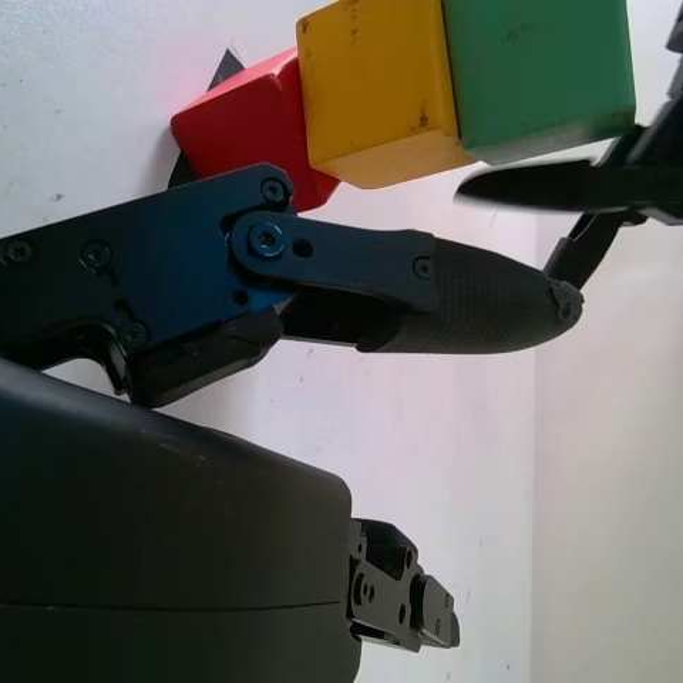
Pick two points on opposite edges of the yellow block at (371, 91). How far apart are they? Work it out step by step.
Physical size ≈ 4.6 cm
Edges: (304, 105), (450, 75)
Size in pixels = √((450 − 304)² + (105 − 75)²) = 149 px
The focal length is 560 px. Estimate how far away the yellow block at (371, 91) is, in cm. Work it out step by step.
Depth = focal length × physical size ÷ size in pixels = 560 × 4.6 ÷ 149 = 17.3 cm
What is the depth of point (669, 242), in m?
0.739
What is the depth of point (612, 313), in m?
0.734
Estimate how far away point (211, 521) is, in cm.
7.1
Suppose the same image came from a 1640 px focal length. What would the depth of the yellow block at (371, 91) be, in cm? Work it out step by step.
Depth = focal length × physical size ÷ size in pixels = 1640 × 4.6 ÷ 149 = 50.6 cm
